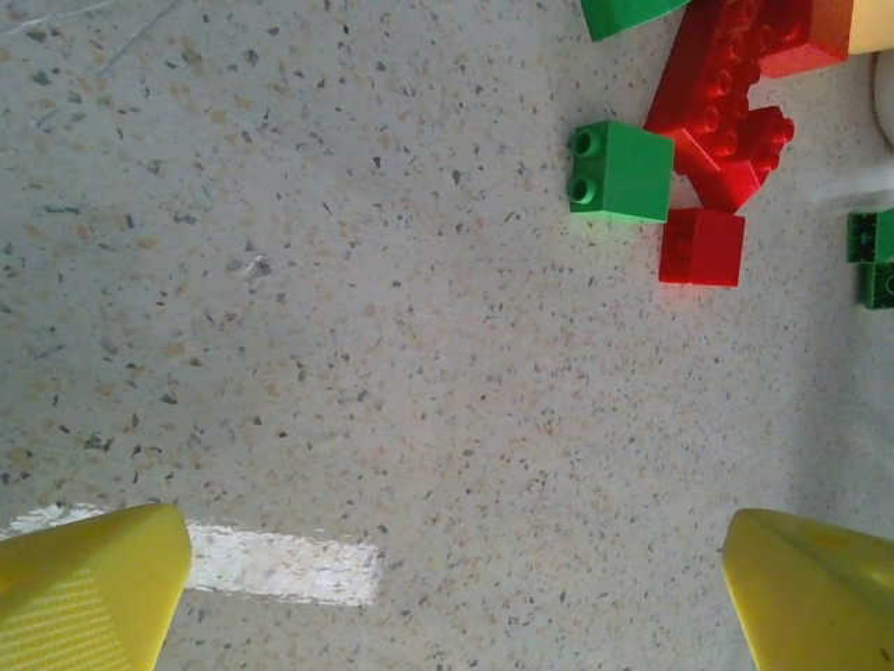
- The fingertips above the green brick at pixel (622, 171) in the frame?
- No
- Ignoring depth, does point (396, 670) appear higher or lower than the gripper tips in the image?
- Lower
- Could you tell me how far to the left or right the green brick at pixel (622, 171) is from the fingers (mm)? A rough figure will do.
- Right 59 mm
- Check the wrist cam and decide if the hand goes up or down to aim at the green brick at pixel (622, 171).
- Up
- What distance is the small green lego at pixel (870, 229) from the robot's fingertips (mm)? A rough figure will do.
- 369 mm
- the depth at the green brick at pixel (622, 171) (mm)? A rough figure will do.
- 192 mm
